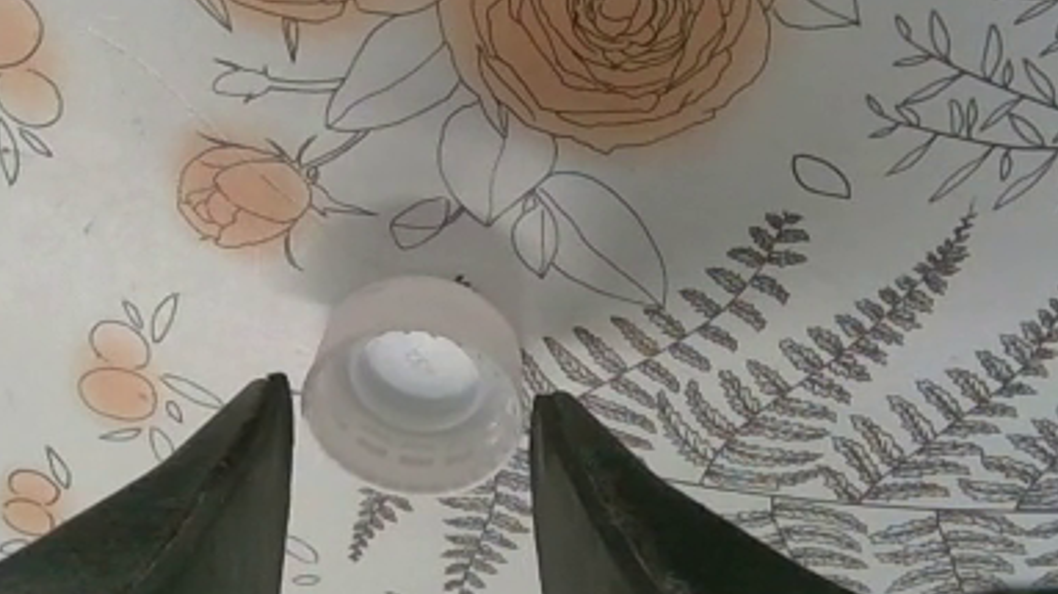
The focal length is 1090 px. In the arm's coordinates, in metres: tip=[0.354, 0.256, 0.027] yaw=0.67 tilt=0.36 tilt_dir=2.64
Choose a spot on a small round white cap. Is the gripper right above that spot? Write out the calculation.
Small round white cap: pixel (412, 377)
Spot straight below the gripper: (414, 388)
Error right in the image ≈ -0.001 m
Error up in the image ≈ 0.001 m
Image right, in the arm's axes = (cos(yaw), sin(yaw)) = (cos(0.67), sin(0.67)) = (0.784, 0.621)
Image up, in the arm's axes = (-sin(yaw), cos(yaw)) = (-0.621, 0.784)
Move = error right × image right + error up × image up = -0.001 × (0.784, 0.621) + 0.001 × (-0.621, 0.784) = (-0.001, 0.000) m
New position = tip + move = (0.354, 0.256) + (-0.001, 0.000) = (0.353, 0.256) m
Length of the move = √((-0.001)² + 0.000²) = 0.001 m
Lined up (within 0.02 m)? 0.001 < 0.02, so yes
